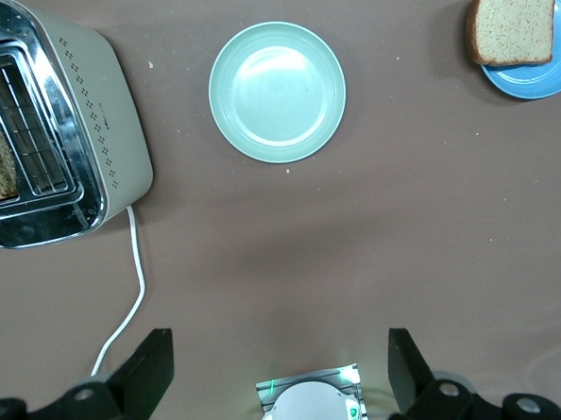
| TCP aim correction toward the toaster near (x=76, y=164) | Left by 23.1cm and up by 7.7cm |
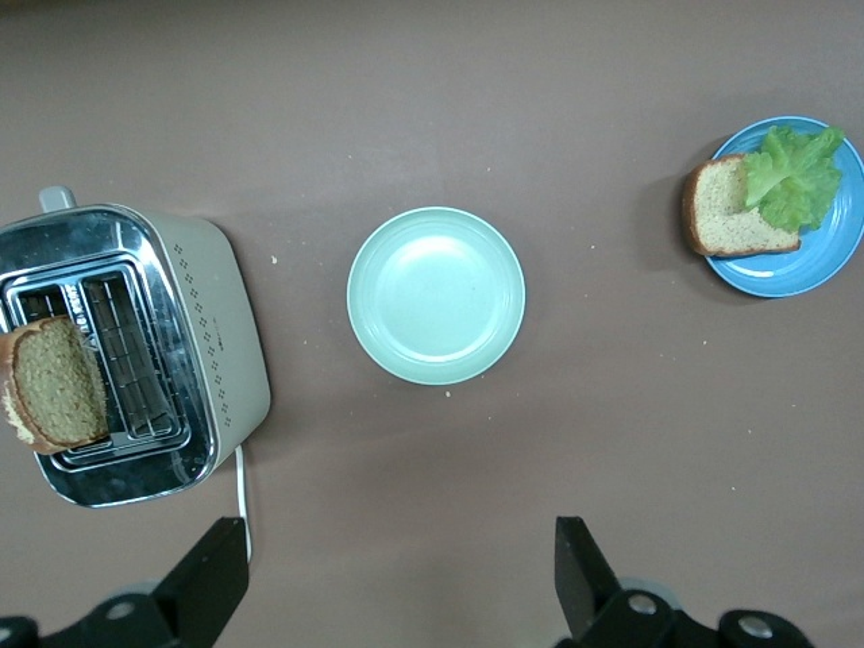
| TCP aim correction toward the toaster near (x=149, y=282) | Left by 22.1cm and up by 7.7cm |
